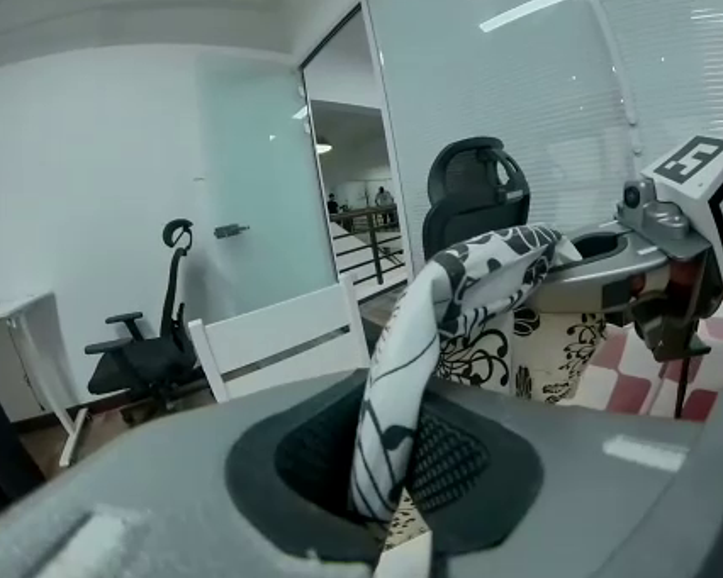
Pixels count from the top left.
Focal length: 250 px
The segment joining the white chair near [275, 343] and pixel [404, 100] has a length of 1.25 metres.
Going straight from pixel [589, 304] to pixel [158, 227] covers 1.93 metres.
Out of pixel [245, 102] and the white chair near [275, 343], closest to the camera is the white chair near [275, 343].
From the lens, pixel [589, 304] is about 0.13 metres away.
Given pixel [520, 336] and pixel [158, 227], the farther one from the lens is pixel [158, 227].
